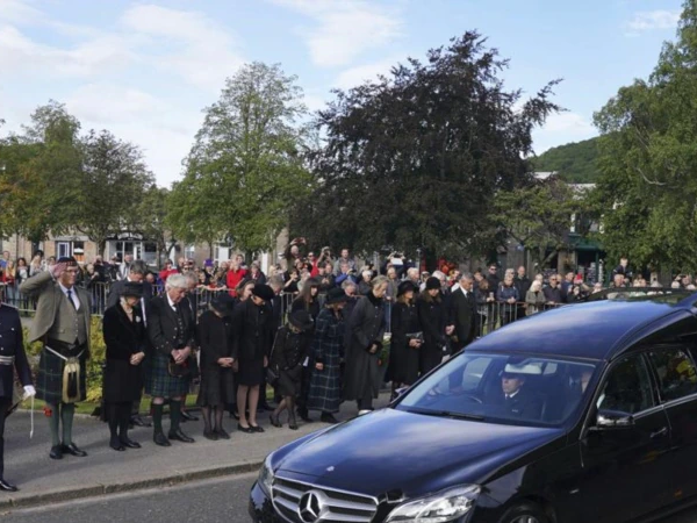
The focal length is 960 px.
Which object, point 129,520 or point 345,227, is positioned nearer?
point 129,520

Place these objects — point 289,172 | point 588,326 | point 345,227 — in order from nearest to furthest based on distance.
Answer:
point 588,326
point 345,227
point 289,172

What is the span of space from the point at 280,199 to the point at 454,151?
16676mm

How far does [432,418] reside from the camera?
6515 mm

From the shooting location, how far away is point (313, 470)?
228 inches

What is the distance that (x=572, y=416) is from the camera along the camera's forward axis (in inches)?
242

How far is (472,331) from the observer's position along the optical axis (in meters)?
15.3

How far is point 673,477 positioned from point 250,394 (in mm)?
5961

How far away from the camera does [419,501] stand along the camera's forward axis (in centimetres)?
530

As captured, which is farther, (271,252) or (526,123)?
(271,252)

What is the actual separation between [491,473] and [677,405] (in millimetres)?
2114

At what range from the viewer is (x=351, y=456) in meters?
5.87

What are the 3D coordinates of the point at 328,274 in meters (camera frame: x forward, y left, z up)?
(17.58, 0.37, -0.24)

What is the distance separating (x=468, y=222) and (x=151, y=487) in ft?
101

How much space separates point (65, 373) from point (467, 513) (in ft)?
18.5

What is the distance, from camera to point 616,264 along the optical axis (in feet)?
192

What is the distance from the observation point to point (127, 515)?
7883 millimetres

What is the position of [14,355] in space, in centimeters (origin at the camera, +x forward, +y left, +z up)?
(856, 293, -82)

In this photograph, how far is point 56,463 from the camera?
9.59 metres

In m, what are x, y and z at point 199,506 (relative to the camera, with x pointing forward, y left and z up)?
(8.19, 1.26, -2.07)

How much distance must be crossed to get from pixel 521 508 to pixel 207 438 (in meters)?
6.04

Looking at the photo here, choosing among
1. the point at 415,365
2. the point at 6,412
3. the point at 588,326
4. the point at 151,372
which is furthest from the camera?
the point at 415,365
